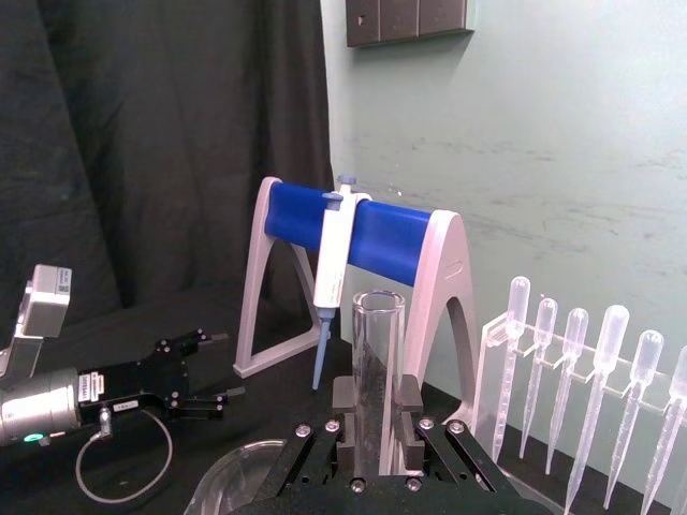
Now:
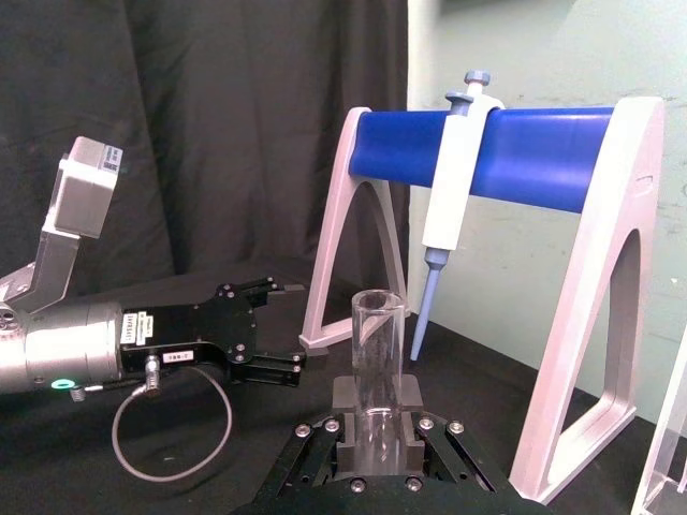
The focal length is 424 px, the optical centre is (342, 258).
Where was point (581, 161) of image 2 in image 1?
[414, 250]
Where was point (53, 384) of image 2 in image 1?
[25, 439]
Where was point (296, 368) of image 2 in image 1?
[219, 407]
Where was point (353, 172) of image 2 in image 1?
[268, 232]
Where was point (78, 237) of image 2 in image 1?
[42, 337]
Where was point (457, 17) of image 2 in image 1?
[367, 67]
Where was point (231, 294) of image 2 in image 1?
[167, 348]
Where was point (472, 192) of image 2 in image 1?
[350, 262]
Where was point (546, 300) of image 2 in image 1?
hidden
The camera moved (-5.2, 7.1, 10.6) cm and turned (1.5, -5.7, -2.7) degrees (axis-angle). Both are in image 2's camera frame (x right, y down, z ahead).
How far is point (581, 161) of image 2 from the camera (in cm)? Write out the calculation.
Match in image 1: (414, 250)
Lens distortion: small
With the camera's turn undone = (414, 250) rotated by (-1.5, 5.7, 2.7) degrees = (458, 266)
Parallax in x = 458 - 581 = -123 px
Pixels from centre = 458 - 342 = 116 px
Depth = (focal length * move right - pixels from centre * move ahead) / parallax = (424 * (-5.2) - 116 * 10.6) / (-123) = (-2204.8 - 1229.6) / (-123) = -3434.4 / (-123) = 27.9 cm
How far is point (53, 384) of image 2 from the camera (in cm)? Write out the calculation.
Match in image 1: (25, 439)
Lens distortion: small
With the camera's turn undone = (25, 439) rotated by (-1.5, 5.7, 2.7) degrees = (76, 426)
Parallax in y = 426 - 384 = 42 px
Pixels from centre = 426 - 258 = 168 px
Depth = (focal length * move down - pixels from centre * move ahead) / parallax = (424 * 7.1 - 168 * 10.6) / 42 = (3010.4 - 1780.8) / 42 = 1229.6 / 42 = 29.3 cm
